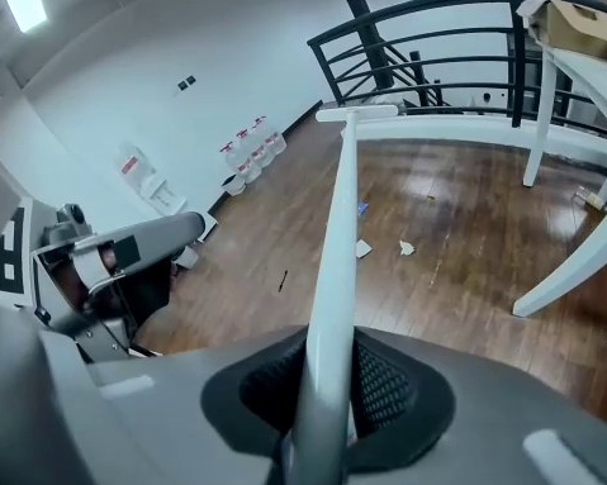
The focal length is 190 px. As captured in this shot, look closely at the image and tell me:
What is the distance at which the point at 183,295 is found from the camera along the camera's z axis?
177.3cm

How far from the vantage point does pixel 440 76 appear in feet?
9.465

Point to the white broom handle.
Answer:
[340,242]

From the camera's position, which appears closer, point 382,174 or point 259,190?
point 382,174

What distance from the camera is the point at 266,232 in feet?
5.133

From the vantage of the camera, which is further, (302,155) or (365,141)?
(302,155)

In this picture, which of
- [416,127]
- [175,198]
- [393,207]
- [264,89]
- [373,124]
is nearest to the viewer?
[393,207]

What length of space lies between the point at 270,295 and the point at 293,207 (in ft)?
2.423

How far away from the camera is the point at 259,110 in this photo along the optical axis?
91.27 inches

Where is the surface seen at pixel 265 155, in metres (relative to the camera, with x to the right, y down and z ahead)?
(-0.513, -1.117, 2.346)

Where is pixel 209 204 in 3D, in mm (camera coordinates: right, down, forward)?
(-1189, -464, 2326)

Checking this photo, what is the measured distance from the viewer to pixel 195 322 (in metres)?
1.455

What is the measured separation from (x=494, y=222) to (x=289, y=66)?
3315mm

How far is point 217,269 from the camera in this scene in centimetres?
167.3

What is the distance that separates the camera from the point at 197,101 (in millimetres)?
1816

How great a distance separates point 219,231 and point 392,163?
1810 mm

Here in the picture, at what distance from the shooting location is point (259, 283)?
1303 millimetres

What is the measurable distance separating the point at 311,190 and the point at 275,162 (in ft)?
3.358
